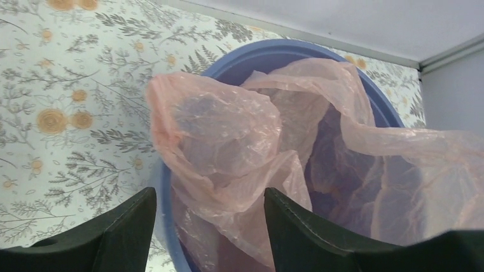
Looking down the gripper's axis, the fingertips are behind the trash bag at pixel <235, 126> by 4.2 cm.
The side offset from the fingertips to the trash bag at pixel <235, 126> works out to 1.5 cm right.
